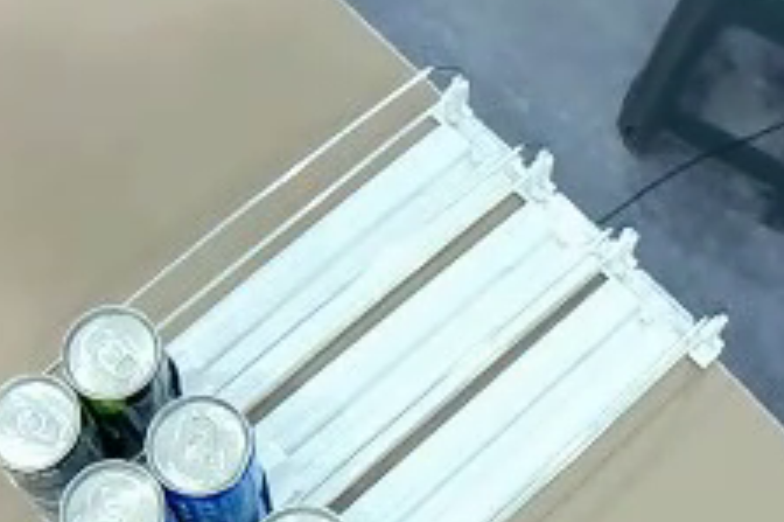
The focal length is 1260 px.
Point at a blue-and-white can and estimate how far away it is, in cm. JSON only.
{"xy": [201, 457], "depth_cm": 59.3}
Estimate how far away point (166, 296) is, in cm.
77.8
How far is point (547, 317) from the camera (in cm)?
77.6
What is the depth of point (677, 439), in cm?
75.7
